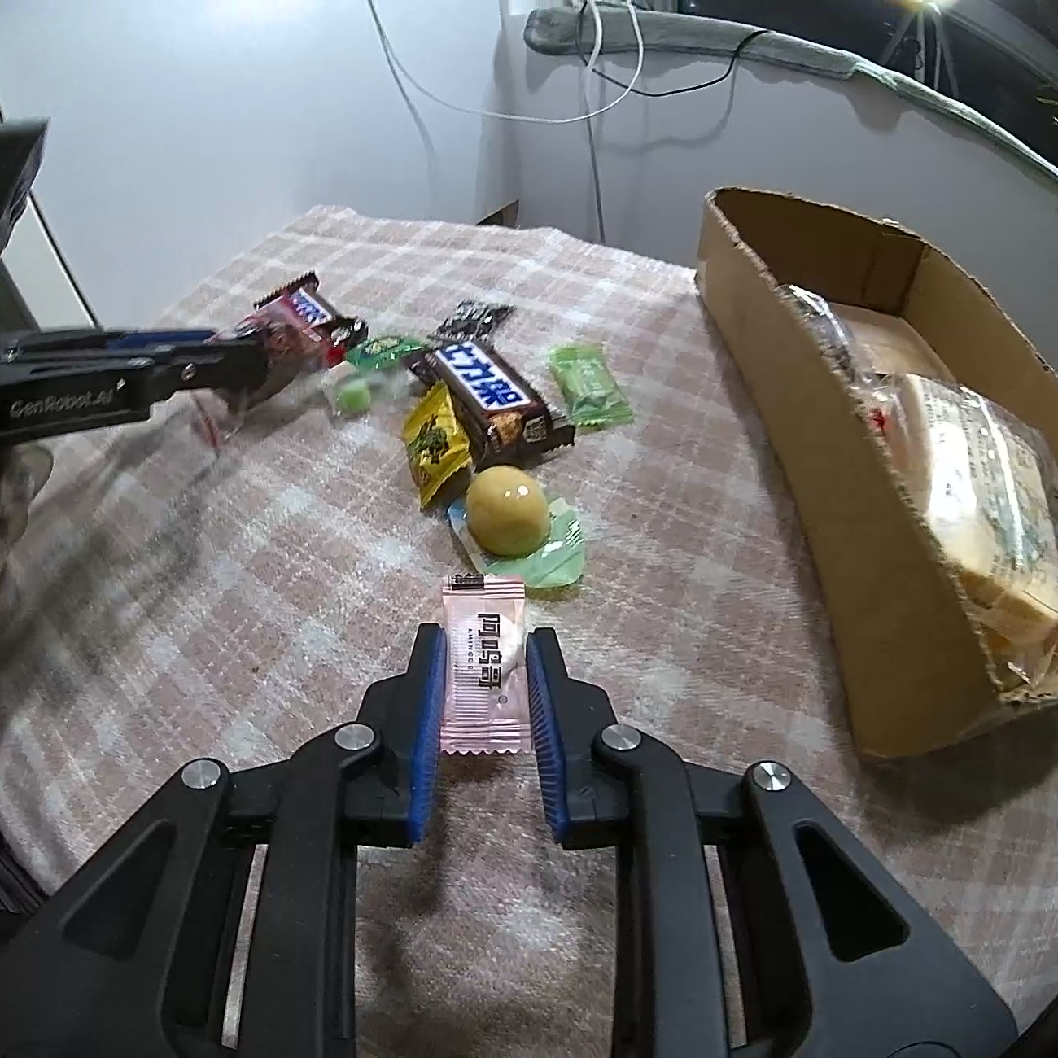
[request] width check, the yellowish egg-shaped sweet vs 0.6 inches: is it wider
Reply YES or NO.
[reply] YES
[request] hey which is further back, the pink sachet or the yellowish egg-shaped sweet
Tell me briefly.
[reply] That's the yellowish egg-shaped sweet.
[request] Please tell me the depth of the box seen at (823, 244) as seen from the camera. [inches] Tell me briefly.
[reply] Approximately 8.0 inches.
